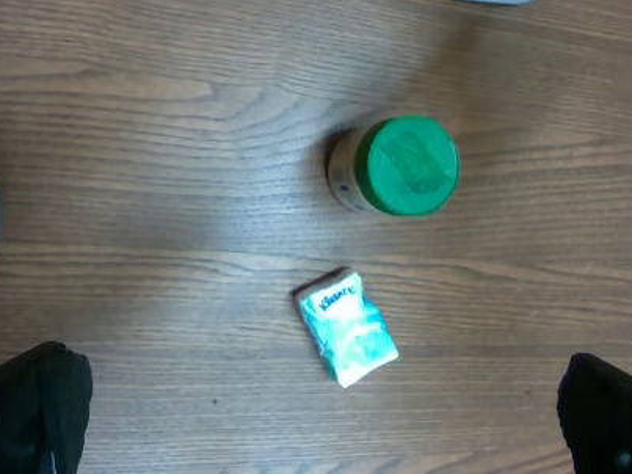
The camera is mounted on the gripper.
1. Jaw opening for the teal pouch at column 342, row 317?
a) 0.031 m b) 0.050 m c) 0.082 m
b
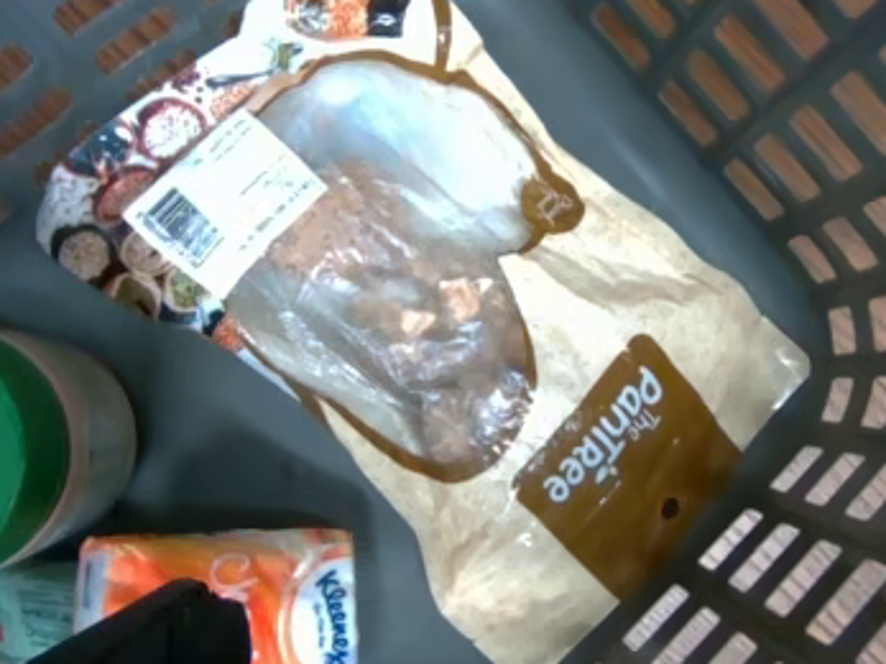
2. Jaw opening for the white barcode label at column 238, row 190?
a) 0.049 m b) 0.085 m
a
